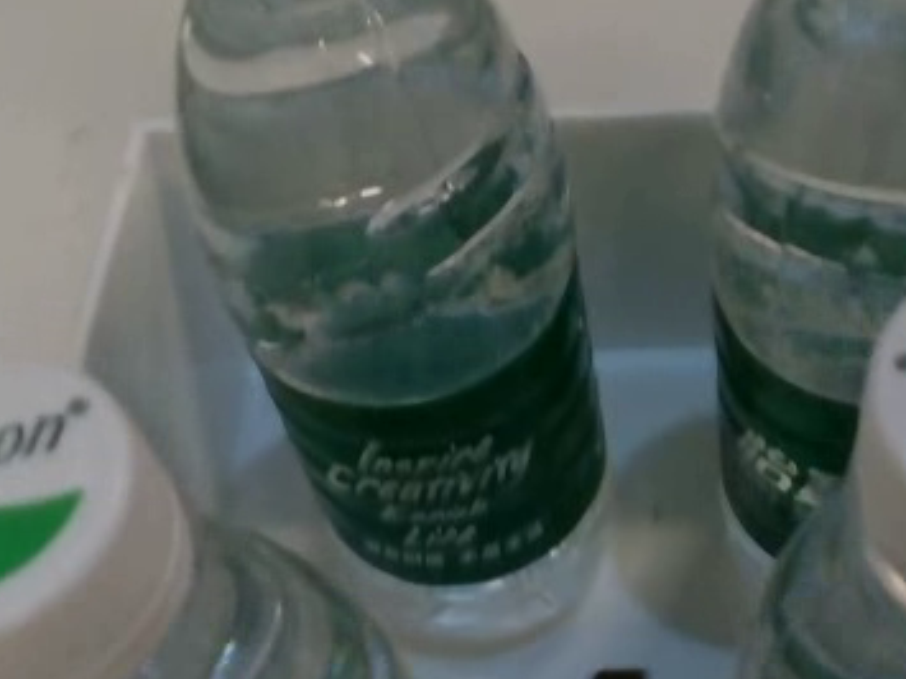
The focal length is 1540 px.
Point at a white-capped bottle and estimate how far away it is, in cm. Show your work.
Pixel: (371, 151)
Edges: (215, 268), (567, 190)
Size in pixels = √((567 - 215)² + (268 - 190)²) = 361 px
Physical size ≈ 5.7 cm
Depth = focal length · physical size / size in pixels = 1540 · 5.7 / 361 = 24.3 cm
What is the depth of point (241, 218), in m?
0.232
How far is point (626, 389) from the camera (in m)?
0.373
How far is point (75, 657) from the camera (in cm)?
13.7
